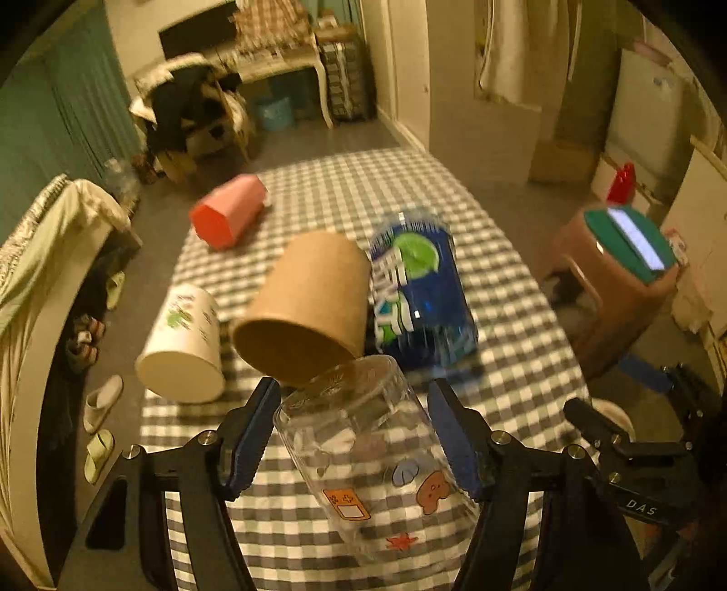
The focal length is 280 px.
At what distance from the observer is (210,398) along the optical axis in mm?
197

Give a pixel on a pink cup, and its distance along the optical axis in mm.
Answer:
(232,212), 281 mm

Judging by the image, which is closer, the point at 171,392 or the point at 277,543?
the point at 277,543

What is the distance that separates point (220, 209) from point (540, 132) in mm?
1512

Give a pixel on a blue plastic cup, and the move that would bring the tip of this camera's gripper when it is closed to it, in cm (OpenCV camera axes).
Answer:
(422, 291), offset (4.1, -4.6, 2.9)

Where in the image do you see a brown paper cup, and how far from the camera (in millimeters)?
(309,305), 146 millimeters

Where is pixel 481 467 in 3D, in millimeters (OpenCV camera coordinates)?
(36, 44, 63)

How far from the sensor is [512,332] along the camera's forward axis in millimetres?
203

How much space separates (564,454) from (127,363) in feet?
4.04

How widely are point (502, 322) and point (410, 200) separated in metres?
0.19

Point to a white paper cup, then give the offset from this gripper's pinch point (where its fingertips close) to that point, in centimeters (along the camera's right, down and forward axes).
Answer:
(182, 346), offset (-11.4, -1.2, 3.1)

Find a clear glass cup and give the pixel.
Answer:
[372, 459]

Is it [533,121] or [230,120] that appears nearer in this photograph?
[533,121]

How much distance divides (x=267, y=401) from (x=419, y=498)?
6.9 cm

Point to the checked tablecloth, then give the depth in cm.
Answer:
[499,318], 21.2 cm

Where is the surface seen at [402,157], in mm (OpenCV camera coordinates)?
(79, -249, 397)

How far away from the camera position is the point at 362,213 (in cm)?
31.5

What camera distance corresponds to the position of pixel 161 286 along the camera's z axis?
3.404ft

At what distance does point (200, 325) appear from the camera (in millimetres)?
189

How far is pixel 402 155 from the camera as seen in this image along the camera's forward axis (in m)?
0.40

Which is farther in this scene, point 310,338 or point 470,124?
point 470,124

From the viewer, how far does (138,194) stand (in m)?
1.78

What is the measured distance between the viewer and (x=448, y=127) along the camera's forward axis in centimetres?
96.1
